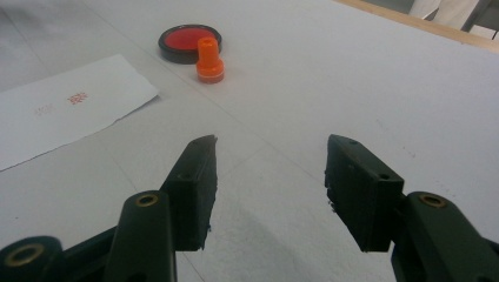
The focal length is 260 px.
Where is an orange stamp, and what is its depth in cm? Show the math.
Pixel: (210, 61)
Edges: (210, 37), (210, 82)
Apparent span = 82 - 37 = 45 px
Physical span ≈ 4.1 cm
Distance from the camera = focal length × physical span / apparent span = 260 × 4.1 / 45 = 23.7 cm
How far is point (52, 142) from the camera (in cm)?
19.1
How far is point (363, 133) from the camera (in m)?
0.202
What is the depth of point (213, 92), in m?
0.238
